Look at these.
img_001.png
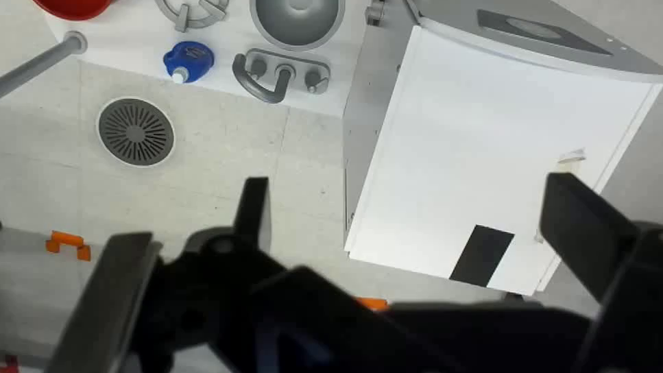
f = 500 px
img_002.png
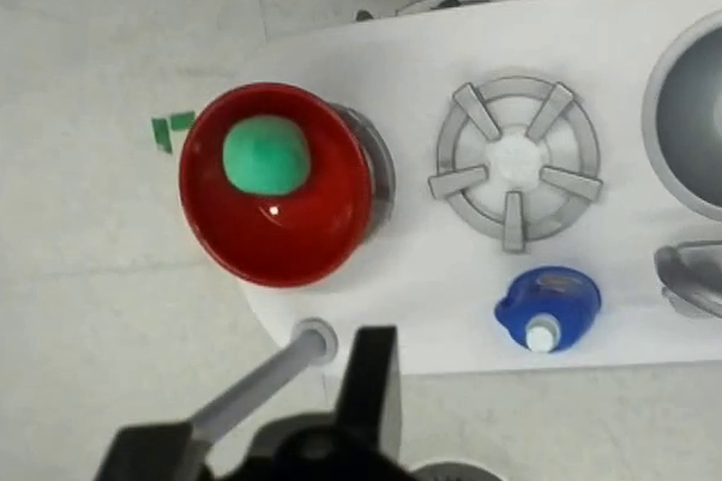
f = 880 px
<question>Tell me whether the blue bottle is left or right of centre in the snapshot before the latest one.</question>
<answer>left</answer>
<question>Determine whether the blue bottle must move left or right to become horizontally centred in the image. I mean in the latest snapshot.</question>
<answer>left</answer>
